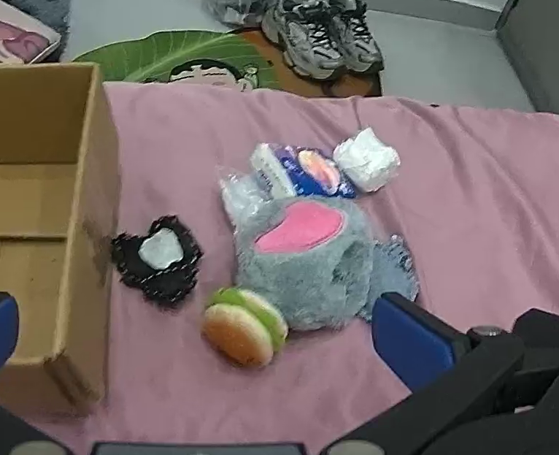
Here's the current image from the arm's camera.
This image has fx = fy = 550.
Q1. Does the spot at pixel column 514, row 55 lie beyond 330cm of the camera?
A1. No.

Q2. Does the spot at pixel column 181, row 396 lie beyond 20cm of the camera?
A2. Yes.

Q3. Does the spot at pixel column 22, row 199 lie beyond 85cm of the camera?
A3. No.

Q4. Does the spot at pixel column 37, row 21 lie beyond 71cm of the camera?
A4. Yes.

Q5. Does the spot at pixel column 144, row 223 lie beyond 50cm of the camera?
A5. No.

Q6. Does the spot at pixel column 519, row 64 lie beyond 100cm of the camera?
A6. Yes.

